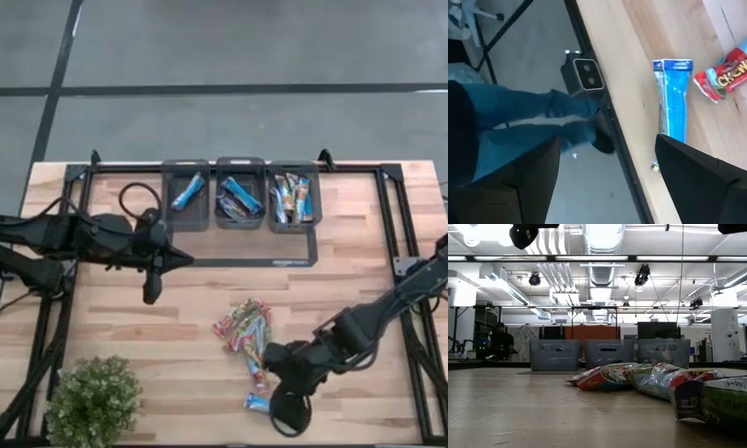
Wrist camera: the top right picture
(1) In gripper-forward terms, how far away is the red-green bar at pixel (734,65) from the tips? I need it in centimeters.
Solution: 8.5 cm
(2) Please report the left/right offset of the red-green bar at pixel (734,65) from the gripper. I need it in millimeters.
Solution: Right: 115 mm
